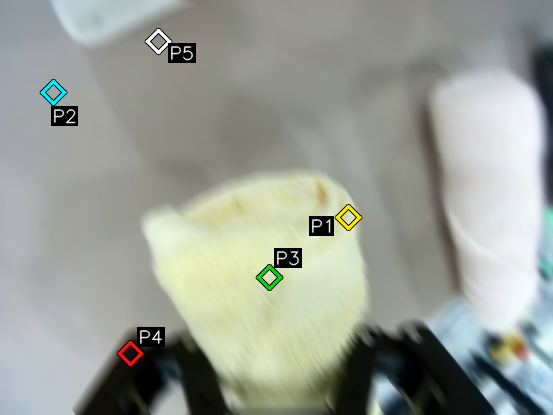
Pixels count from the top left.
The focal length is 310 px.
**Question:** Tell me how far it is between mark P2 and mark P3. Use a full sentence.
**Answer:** The actual distance between mark P2 and mark P3 is close to 15.6 cm.

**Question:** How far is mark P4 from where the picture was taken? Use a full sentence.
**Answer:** Judging by eye, mark P4 is 9.0 cm from the camera.

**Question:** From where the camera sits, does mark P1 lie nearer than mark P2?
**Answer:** yes

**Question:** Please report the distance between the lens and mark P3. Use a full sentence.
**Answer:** The distance between the lens and mark P3 is 9.2 cm.

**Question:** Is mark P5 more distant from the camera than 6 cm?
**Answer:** yes

